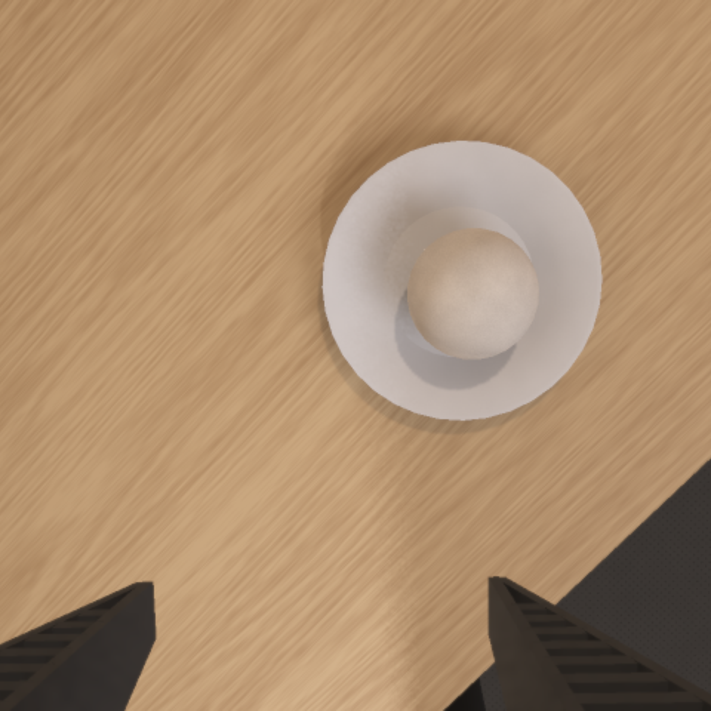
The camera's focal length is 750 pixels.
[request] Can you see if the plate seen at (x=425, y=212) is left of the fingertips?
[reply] no
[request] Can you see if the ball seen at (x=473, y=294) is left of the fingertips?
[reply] no
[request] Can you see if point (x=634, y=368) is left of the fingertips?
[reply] no
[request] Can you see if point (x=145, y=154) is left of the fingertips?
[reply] yes
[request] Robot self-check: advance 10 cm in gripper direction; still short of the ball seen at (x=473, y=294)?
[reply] yes
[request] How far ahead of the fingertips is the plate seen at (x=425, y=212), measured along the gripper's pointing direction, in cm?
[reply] 29.6
